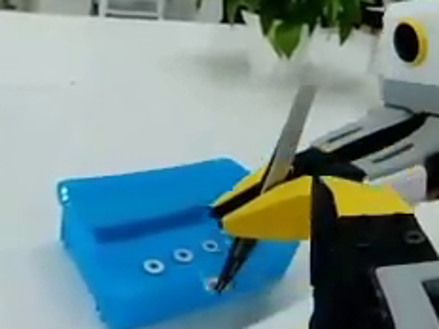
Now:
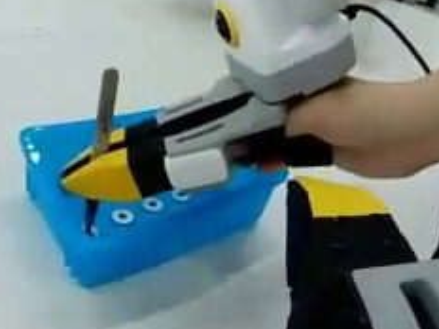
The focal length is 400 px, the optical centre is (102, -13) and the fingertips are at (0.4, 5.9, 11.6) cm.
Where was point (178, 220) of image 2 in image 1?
[208, 270]
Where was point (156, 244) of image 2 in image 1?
[185, 293]
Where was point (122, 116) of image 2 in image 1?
[160, 170]
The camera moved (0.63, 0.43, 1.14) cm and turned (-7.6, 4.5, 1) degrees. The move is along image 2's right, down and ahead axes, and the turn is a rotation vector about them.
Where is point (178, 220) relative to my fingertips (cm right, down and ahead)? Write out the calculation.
Match in image 1: (208, 270)
Lens distortion: too large to triangulate
Depth by eye ~ 20.5 cm
Right of the camera ~ 4.5 cm
Down from the camera ~ 13.8 cm
Offset = (right, down, depth) - fingertips = (4.5, 13.8, 20.5) - (0.4, 5.9, 11.6) = (4.1, 7.9, 8.9) cm
Would the fingertips close on that exact spot? no
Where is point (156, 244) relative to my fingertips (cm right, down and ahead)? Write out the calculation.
Match in image 1: (185, 293)
Lens distortion: too large to triangulate
Depth by eye ~ 20.5 cm
Right of the camera ~ 3.2 cm
Down from the camera ~ 15.6 cm
Offset = (right, down, depth) - fingertips = (3.2, 15.6, 20.5) - (0.4, 5.9, 11.6) = (2.8, 9.7, 8.9) cm
Would the fingertips close on that exact spot? no
